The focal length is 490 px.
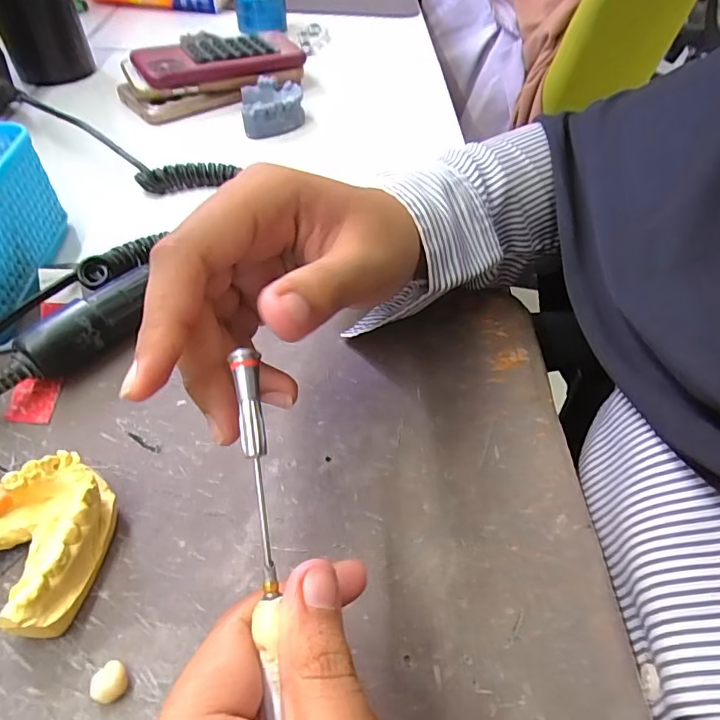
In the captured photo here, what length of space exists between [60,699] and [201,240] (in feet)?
0.52

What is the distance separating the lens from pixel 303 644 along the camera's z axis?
11.3 cm

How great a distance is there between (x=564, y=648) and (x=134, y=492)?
0.595 feet

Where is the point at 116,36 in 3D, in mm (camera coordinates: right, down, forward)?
(-311, -413, 625)

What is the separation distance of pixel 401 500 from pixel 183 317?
125mm

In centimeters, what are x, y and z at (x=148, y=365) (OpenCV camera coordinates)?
(-5.8, 0.2, 13.3)

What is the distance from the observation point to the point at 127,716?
16.1 cm

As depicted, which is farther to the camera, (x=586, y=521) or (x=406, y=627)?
(x=586, y=521)

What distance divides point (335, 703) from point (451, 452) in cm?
13.8

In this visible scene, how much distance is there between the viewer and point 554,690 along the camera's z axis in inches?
6.74

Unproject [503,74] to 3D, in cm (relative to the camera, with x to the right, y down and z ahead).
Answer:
(23.4, -46.6, 79.9)

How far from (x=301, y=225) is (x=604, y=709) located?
0.640 feet

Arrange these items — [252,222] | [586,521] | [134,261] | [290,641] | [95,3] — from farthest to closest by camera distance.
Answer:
1. [95,3]
2. [134,261]
3. [586,521]
4. [252,222]
5. [290,641]

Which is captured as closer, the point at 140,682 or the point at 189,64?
the point at 140,682

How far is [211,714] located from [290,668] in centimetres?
1.8

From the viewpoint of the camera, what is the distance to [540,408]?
249 millimetres

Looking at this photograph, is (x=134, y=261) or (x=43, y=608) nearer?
(x=43, y=608)

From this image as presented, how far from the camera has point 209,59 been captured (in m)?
0.44

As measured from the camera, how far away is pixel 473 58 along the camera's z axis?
2.634 feet

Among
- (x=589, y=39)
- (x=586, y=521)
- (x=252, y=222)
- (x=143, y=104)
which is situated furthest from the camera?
(x=589, y=39)

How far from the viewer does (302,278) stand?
0.455 feet

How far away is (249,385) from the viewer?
0.447 feet

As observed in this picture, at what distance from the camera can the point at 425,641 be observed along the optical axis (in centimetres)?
17.9
